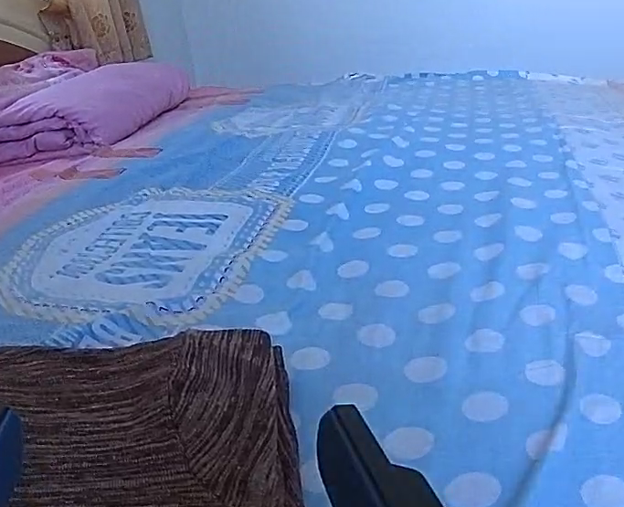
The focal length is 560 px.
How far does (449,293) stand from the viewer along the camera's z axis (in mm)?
469

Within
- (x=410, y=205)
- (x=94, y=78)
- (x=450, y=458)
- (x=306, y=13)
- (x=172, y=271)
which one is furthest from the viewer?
(x=306, y=13)

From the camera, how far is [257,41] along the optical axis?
93.30 inches

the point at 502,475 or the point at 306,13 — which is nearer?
the point at 502,475

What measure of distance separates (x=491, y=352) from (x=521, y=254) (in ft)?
0.53

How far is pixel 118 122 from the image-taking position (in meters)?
1.11

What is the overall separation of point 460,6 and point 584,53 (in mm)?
552

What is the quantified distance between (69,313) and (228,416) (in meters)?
0.25

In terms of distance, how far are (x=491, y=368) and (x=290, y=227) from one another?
0.30 metres

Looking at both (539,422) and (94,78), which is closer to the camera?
(539,422)

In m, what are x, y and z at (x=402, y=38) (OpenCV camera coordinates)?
(0.412, -0.879, 2.218)

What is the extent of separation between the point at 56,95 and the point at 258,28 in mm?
1449

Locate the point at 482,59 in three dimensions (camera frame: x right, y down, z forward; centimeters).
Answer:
(74.0, -78.0, 216.6)

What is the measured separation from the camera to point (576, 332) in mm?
394

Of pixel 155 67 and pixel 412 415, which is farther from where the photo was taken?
pixel 155 67

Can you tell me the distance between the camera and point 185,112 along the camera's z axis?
125.7 centimetres

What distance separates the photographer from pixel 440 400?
0.35 meters

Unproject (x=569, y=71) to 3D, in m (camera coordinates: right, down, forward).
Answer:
(1.110, -0.731, 2.085)

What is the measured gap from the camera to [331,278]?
50.8 cm

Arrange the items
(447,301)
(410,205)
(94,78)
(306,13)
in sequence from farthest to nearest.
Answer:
(306,13), (94,78), (410,205), (447,301)

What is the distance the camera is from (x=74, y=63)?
54.23 inches

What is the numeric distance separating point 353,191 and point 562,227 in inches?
10.48

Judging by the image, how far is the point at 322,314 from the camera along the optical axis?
45.2 cm
